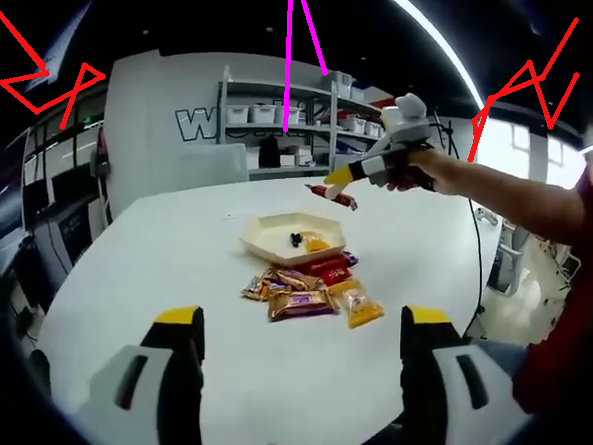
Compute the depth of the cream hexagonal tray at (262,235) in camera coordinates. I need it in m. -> In camera coordinates, the cream hexagonal tray at (262,235) has a depth of 0.438 m.
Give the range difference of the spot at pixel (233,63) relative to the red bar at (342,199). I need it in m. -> Seen from the camera, the spot at pixel (233,63) lies further off than the red bar at (342,199) by about 1.597 m.
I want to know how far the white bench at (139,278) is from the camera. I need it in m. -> The distance from the camera to the white bench at (139,278) is 0.256 m.
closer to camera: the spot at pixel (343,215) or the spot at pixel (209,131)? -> In the depth comparison of the spot at pixel (343,215) and the spot at pixel (209,131), the closer one is the spot at pixel (343,215).
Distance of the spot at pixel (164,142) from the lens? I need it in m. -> The distance from the camera to the spot at pixel (164,142) is 1.908 m.
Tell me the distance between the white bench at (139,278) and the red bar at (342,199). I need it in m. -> From the white bench at (139,278) to the red bar at (342,199) it is 0.393 m.
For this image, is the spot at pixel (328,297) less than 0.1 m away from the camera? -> No.
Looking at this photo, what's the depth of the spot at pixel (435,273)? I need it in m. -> Relative to the camera, the spot at pixel (435,273) sits at a depth of 0.299 m.
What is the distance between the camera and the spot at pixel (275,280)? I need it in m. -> The spot at pixel (275,280) is at a depth of 0.285 m.
